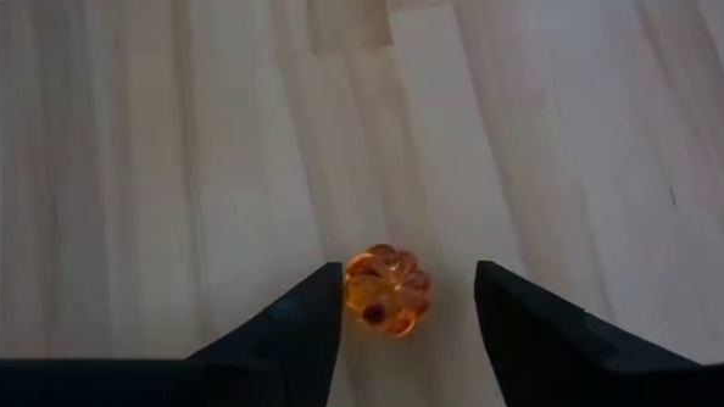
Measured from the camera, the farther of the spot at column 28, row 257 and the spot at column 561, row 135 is the spot at column 561, row 135.
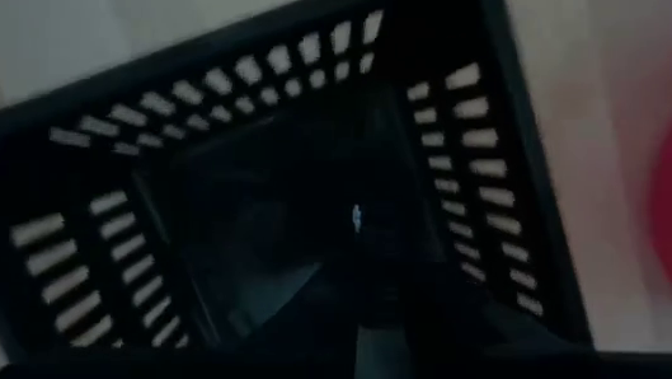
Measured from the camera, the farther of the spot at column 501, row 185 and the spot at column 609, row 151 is the spot at column 609, row 151.
